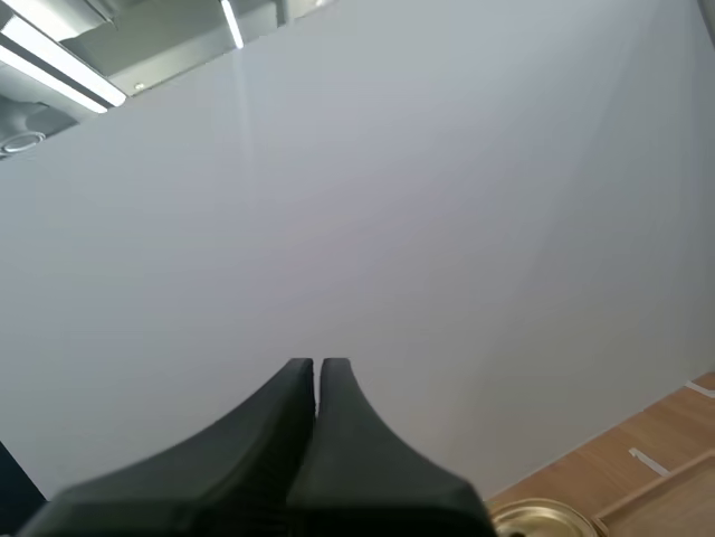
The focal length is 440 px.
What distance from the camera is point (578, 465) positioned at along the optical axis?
0.679 meters

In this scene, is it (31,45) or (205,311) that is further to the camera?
(31,45)

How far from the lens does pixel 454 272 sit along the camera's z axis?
65.1 centimetres

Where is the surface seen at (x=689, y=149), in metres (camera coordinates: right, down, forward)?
(0.511, -0.186, 0.677)

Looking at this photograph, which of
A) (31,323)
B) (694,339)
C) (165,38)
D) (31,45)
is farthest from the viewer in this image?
(165,38)

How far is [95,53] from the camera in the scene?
2996 millimetres

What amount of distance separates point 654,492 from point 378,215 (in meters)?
0.516

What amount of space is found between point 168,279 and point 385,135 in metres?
0.363

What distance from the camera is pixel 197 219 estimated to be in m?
0.594

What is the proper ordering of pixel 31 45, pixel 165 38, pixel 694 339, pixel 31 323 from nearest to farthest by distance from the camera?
pixel 31 323 → pixel 694 339 → pixel 31 45 → pixel 165 38

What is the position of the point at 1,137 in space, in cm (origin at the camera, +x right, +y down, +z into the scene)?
(-282.4, -101.2, 334.3)

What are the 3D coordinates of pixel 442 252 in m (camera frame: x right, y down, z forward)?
(0.114, -0.022, 0.644)

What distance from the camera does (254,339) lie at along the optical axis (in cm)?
62.6

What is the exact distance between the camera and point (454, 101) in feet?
2.029

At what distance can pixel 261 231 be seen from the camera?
1.988 feet

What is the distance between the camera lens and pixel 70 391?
0.603 metres

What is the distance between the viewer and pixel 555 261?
67.1cm

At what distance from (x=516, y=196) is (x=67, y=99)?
348.0 cm

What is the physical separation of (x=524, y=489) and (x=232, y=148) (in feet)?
2.237

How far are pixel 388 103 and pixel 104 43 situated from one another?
3.260m

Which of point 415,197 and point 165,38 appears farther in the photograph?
point 165,38

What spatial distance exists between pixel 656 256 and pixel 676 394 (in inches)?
9.28
